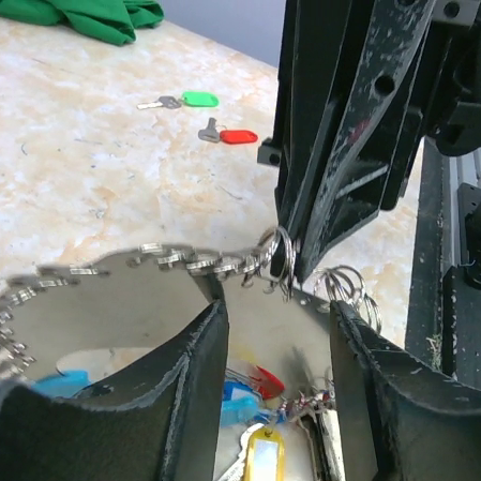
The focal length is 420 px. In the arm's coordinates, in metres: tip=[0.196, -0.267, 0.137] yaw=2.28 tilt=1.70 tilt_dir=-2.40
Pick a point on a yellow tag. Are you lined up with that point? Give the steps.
Yellow tag: at (265, 463)
Where the gripper would land if it went straight down: (225, 455)
Gap right in the picture ≈ 0.022 m
Gap up in the picture ≈ -0.002 m
Picture right, in the arm's axes = (cos(yaw), sin(yaw)) = (cos(2.28), sin(2.28)) = (-0.651, 0.759)
Picture up, in the arm's axes = (-sin(yaw), cos(yaw)) = (-0.759, -0.651)
Move = gap right × picture right + gap up × picture up = 0.022 × (-0.651, 0.759) + (-0.002) × (-0.759, -0.651) = (-0.013, 0.018) m
Goal = tip + move = (0.196, -0.267) + (-0.013, 0.018) = (0.183, -0.249) m
Length of the move = √((-0.013)² + 0.018²) = 0.022 m
Lined up (within 0.02 m)? 0.022 ≥ 0.02, so no
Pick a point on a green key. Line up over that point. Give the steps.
Green key: at (196, 99)
Where the gripper would land if it went straight down: (225, 455)
Gap right in the picture ≈ -0.080 m
Gap up in the picture ≈ 0.404 m
Picture right, in the arm's axes = (cos(yaw), sin(yaw)) = (cos(2.28), sin(2.28)) = (-0.651, 0.759)
Picture up, in the arm's axes = (-sin(yaw), cos(yaw)) = (-0.759, -0.651)
Move = gap right × picture right + gap up × picture up = -0.080 × (-0.651, 0.759) + 0.404 × (-0.759, -0.651) = (-0.255, -0.324) m
Goal = tip + move = (0.196, -0.267) + (-0.255, -0.324) = (-0.059, -0.591) m
Length of the move = √((-0.255)² + (-0.324)²) = 0.412 m
Lined up before the move (within 0.02 m)? 0.412 ≥ 0.02, so no
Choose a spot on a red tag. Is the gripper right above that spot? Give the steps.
Red tag: at (229, 136)
Where the gripper would land if it went straight down: (225, 455)
Gap right in the picture ≈ -0.032 m
Gap up in the picture ≈ 0.340 m
Picture right, in the arm's axes = (cos(yaw), sin(yaw)) = (cos(2.28), sin(2.28)) = (-0.651, 0.759)
Picture up, in the arm's axes = (-sin(yaw), cos(yaw)) = (-0.759, -0.651)
Move = gap right × picture right + gap up × picture up = -0.032 × (-0.651, 0.759) + 0.340 × (-0.759, -0.651) = (-0.237, -0.246) m
Goal = tip + move = (0.196, -0.267) + (-0.237, -0.246) = (-0.041, -0.513) m
Length of the move = √((-0.237)² + (-0.246)²) = 0.342 m
Lined up (within 0.02 m)? 0.342 ≥ 0.02, so no
